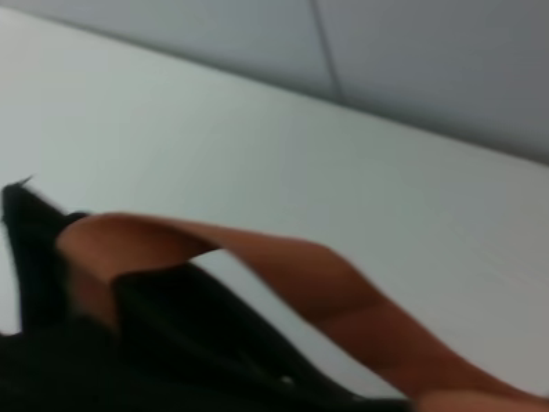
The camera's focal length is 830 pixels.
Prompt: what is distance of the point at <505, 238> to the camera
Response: Measured from the camera, the point at <505, 238> is 44.4 cm away.

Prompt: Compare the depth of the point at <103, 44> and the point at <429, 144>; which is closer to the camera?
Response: Between the point at <103, 44> and the point at <429, 144>, the one that comes first in depth is the point at <429, 144>.

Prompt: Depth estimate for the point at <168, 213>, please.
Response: The distance from the camera to the point at <168, 213> is 52.5 cm.

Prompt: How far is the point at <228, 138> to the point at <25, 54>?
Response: A straight line from the point at <228, 138> to the point at <25, 54> would be 24.4 cm long.

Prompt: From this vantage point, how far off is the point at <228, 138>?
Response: The point at <228, 138> sits 55.4 cm from the camera.

